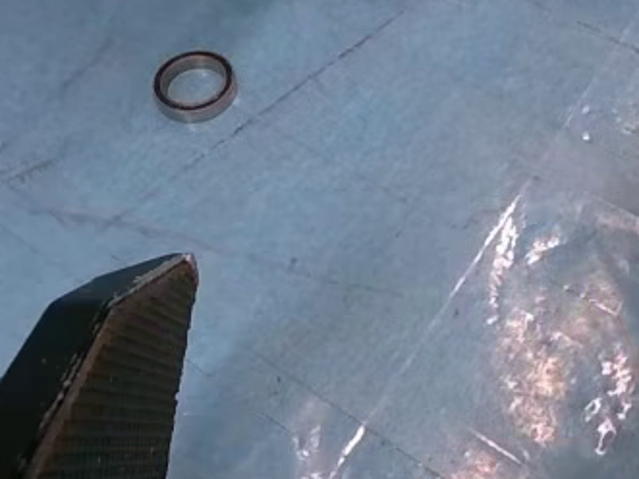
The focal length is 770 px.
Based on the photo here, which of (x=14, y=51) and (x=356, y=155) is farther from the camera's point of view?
(x=14, y=51)

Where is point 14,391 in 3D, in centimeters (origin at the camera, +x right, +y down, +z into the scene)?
(-2.8, 1.4, 7.3)

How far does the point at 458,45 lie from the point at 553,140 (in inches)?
1.42

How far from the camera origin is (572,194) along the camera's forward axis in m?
0.17

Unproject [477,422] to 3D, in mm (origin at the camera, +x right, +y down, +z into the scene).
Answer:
(30, 34, 145)

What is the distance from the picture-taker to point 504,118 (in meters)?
0.18

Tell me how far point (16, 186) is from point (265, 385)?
7.9 centimetres

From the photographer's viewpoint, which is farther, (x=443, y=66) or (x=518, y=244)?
(x=443, y=66)

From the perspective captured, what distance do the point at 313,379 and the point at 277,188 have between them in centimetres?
4.6

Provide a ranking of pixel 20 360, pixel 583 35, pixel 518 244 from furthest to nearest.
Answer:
pixel 583 35 > pixel 518 244 > pixel 20 360

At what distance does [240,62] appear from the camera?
0.636 ft

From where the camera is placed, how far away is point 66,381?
7.3 cm

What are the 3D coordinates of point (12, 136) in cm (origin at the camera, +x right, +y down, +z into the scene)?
(-7.5, -2.6, 19.0)

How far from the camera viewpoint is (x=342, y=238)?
16.8cm

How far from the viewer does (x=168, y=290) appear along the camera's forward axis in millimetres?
99

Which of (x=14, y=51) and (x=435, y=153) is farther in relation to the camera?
(x=14, y=51)

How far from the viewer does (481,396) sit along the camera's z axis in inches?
5.79

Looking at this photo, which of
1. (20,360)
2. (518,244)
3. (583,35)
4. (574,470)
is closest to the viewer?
(20,360)

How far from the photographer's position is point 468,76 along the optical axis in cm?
18.4

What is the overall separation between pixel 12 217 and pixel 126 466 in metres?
0.11

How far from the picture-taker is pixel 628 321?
0.15 metres

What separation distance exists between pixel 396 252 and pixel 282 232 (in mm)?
25
